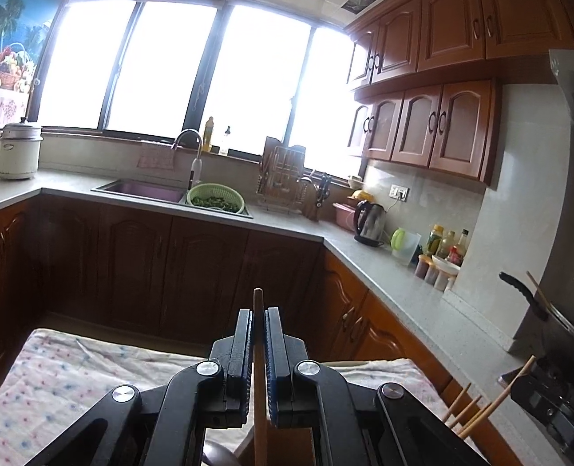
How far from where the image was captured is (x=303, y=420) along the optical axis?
0.065 m

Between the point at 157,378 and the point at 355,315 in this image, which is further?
the point at 355,315

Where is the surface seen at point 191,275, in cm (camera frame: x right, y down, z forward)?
(-44.8, 19.9, 122.3)

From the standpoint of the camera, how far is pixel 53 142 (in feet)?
4.252

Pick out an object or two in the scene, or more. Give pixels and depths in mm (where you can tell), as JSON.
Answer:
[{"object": "metal spoon", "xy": [222, 456], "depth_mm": 123}, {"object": "pale wooden chopstick", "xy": [259, 403]}, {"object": "patterned cloth", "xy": [60, 381], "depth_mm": 243}]

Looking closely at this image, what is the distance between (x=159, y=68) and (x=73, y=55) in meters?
0.758

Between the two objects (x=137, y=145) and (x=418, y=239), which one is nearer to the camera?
(x=418, y=239)

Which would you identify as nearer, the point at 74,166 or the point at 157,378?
the point at 157,378

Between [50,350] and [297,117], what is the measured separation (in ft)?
6.406

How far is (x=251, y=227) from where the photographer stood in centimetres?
121.8

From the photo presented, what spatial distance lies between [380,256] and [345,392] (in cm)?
129.4

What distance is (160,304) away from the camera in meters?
1.229

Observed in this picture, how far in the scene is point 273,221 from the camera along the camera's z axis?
4.428ft

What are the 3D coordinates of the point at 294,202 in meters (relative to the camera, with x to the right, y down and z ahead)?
(0.046, -0.181, 1.644)

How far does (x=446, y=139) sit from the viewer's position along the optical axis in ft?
3.199

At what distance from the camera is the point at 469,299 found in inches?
31.65

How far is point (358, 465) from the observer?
0.133 feet

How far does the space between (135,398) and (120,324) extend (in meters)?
1.480
